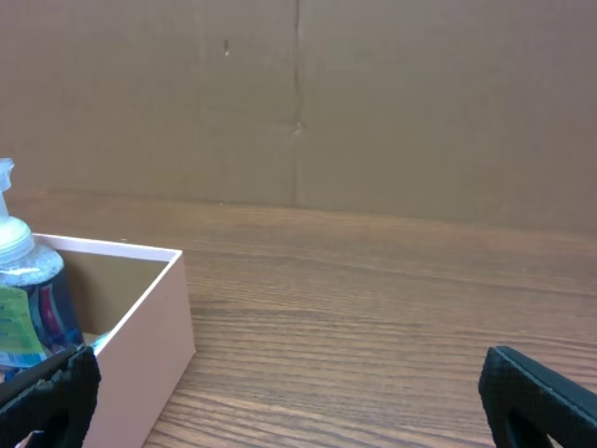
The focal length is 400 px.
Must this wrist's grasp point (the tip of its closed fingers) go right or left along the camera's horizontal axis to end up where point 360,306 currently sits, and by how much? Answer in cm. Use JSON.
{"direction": "right", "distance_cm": 6.7}

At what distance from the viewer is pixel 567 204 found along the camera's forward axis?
1.903ft

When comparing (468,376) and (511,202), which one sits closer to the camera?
(468,376)

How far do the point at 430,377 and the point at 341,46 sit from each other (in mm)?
416

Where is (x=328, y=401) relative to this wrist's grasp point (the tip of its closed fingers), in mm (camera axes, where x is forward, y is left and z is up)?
(219, -27, -103)

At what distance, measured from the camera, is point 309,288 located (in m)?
0.45

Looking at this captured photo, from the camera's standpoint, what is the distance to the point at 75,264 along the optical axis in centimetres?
33.6

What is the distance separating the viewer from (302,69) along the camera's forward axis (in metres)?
0.56

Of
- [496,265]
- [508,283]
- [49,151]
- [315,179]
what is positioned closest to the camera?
[508,283]

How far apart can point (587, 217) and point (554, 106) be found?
0.17 metres

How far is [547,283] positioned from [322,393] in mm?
313

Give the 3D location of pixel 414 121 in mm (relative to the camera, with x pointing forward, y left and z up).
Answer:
(562, -160, 142)

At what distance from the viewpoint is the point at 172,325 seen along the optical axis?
0.980 ft

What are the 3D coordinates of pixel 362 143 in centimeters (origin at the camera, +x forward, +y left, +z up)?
(58.6, -9.2, 11.6)

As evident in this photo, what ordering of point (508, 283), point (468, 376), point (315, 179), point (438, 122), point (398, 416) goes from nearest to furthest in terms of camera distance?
point (398, 416), point (468, 376), point (508, 283), point (438, 122), point (315, 179)

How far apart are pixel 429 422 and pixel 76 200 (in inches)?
24.24

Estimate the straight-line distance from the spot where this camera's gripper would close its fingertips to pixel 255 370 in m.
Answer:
0.26

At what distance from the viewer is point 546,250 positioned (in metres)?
0.54

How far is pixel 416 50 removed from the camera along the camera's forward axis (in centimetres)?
52.5

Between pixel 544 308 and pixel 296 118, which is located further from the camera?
pixel 296 118

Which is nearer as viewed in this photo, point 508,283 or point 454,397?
point 454,397

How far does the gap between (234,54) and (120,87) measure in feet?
0.62

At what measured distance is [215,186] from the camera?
2.125 feet

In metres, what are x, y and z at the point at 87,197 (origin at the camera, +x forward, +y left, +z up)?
(0.674, 0.360, 0.046)

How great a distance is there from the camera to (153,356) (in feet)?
0.90

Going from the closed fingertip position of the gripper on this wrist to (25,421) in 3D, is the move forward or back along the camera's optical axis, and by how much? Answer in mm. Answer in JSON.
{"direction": "back", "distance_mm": 25}

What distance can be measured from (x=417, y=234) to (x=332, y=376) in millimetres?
296
